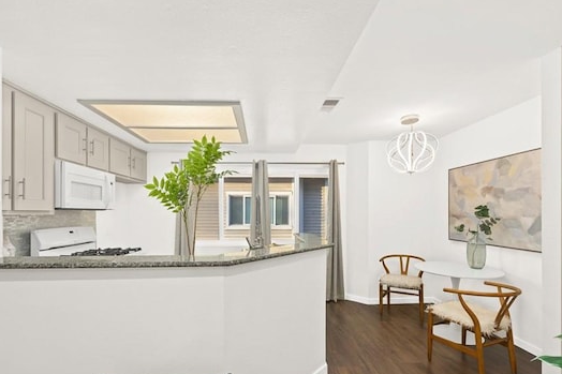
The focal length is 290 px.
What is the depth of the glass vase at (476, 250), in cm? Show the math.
Edges: (476, 235), (476, 269)
Real size ≈ 33.6 cm
Apparent size = 269 - 235 = 34 px
Distance from the camera = focal length · real size / apparent size = 290 · 33.6 / 34 = 286.6 cm
